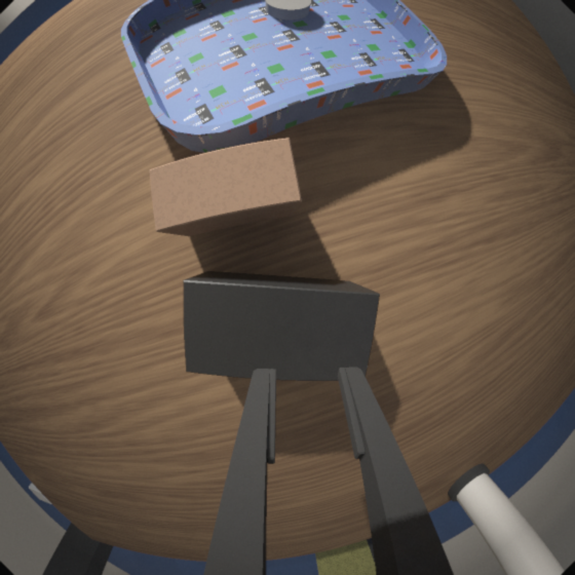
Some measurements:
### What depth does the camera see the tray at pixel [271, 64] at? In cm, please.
15.7 centimeters or so.

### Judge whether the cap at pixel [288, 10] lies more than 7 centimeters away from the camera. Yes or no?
Yes

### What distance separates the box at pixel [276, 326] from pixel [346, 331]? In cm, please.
About 4.0 centimeters.

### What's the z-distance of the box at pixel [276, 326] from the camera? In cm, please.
I'd estimate 13.5 centimeters.

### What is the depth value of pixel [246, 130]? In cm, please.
Close to 14.7 centimeters.

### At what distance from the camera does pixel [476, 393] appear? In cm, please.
About 23.1 centimeters from the camera.

